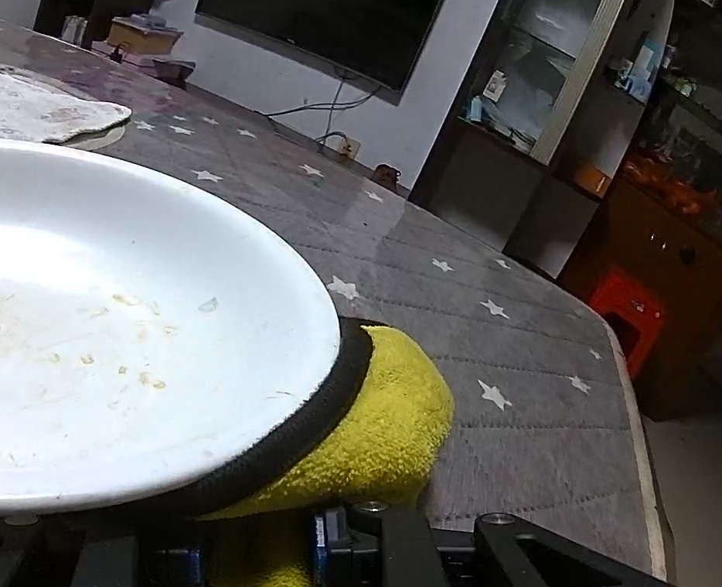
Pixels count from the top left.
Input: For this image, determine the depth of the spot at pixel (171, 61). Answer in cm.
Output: 238.2 centimeters
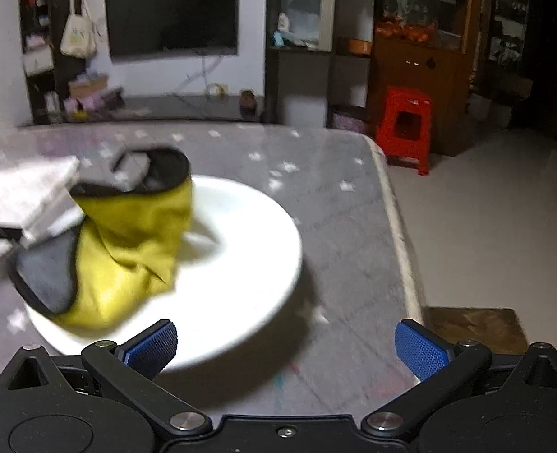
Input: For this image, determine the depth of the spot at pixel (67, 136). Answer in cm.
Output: 60.7 centimeters
